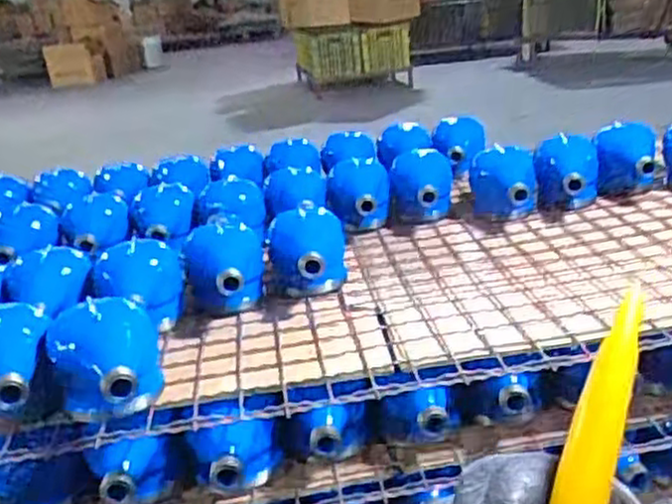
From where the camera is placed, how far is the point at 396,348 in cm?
70.6

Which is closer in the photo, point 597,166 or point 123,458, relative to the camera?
point 123,458

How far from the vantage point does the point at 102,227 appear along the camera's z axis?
102.7 cm

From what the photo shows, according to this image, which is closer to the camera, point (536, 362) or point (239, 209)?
point (536, 362)

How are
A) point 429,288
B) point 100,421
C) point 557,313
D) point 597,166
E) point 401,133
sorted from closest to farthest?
point 100,421, point 557,313, point 429,288, point 597,166, point 401,133

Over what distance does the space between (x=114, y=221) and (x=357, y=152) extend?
0.423 m

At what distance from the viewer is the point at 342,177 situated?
1089 mm

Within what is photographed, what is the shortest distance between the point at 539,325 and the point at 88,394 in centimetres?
40.4

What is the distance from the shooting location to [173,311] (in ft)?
2.749

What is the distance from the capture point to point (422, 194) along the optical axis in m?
1.036

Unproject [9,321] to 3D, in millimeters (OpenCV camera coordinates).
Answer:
(-278, 60, 666)

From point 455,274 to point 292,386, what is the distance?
0.940 ft

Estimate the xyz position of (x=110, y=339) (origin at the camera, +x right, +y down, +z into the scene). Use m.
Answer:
(-0.186, 0.073, 0.642)

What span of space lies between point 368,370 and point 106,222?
50.8 centimetres

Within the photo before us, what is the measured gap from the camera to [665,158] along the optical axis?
103.8 cm

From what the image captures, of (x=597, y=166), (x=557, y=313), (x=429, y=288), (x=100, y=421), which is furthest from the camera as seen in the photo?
(x=597, y=166)

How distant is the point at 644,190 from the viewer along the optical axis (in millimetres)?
1036

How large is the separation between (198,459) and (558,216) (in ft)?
1.929

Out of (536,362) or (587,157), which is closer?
(536,362)

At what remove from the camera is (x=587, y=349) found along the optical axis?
2.201ft

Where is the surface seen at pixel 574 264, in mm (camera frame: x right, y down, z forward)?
(271, 14, 856)

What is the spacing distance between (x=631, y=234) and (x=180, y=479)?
595mm

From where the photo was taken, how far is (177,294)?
841mm
